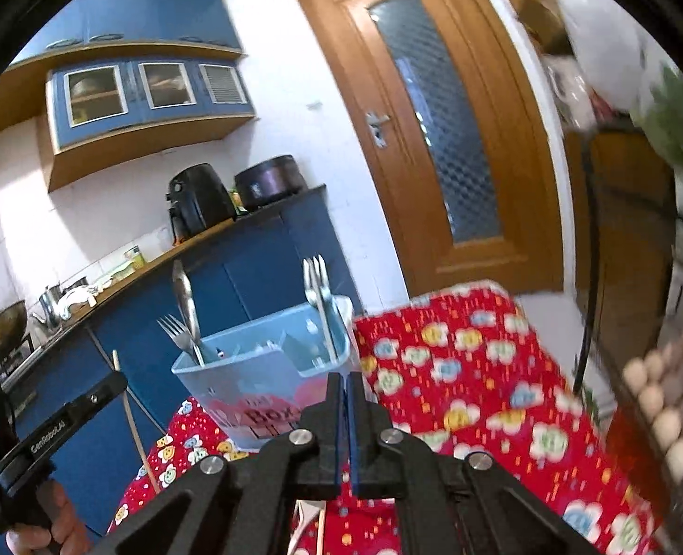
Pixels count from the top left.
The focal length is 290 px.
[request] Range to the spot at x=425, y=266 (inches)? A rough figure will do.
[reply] ~56 in.
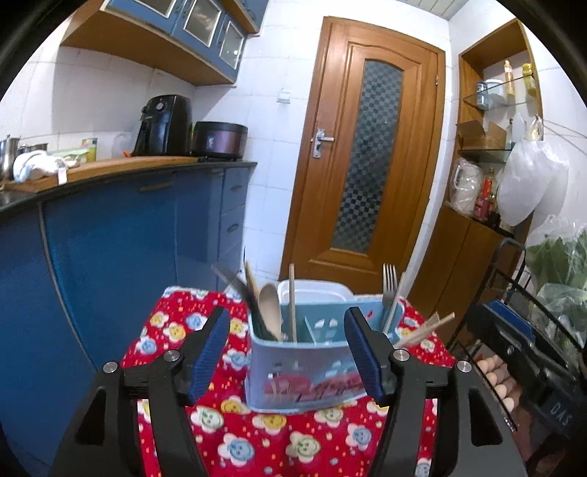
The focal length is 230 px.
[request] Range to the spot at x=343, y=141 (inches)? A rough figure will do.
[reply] ~47 in.
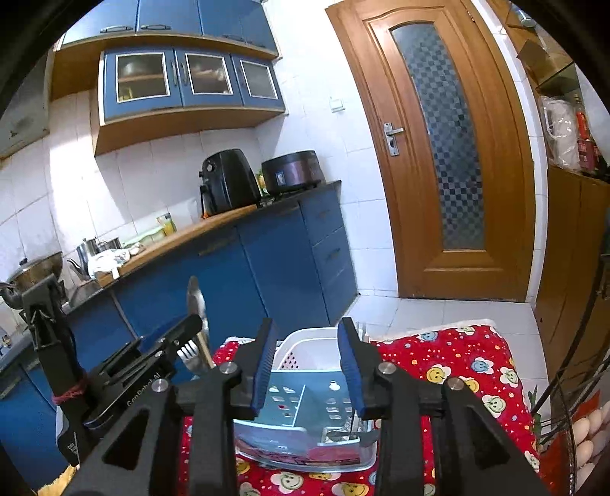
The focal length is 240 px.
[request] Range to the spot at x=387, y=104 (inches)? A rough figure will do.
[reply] ~37 in.
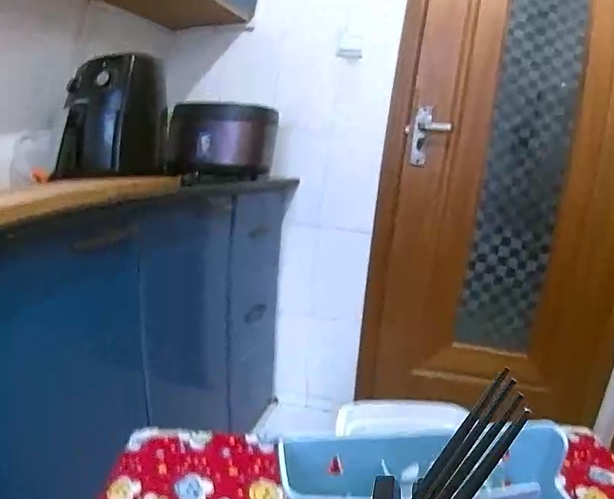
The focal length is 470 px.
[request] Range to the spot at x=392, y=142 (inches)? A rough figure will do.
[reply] ~54 in.
